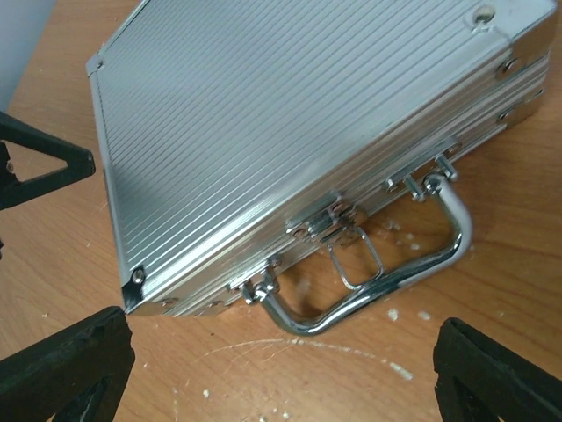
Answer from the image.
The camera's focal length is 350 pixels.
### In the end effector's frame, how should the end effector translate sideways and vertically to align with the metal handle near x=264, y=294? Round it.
left by 0.01 m / down by 0.04 m

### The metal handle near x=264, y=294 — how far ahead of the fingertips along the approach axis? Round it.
approx. 0.06 m

